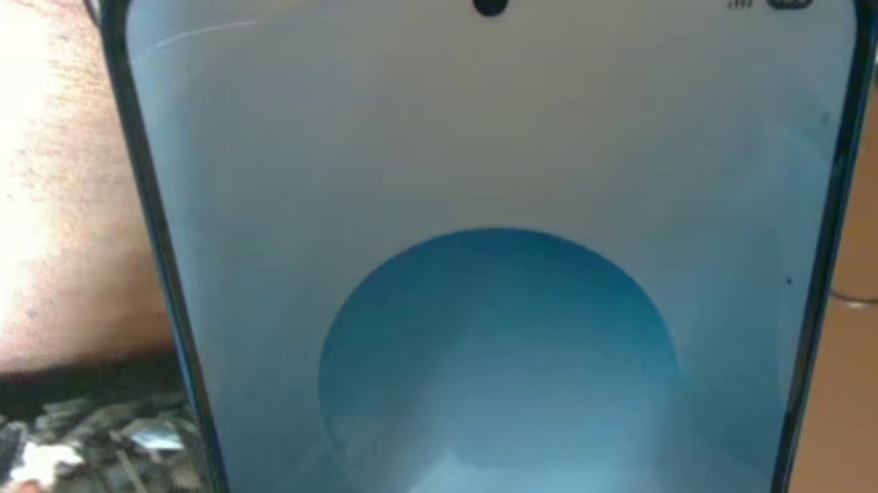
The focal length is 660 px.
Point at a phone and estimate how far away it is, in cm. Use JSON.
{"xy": [496, 163], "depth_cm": 6.9}
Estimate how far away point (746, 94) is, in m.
0.067
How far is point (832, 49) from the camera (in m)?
0.064
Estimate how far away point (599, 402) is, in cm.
8.0
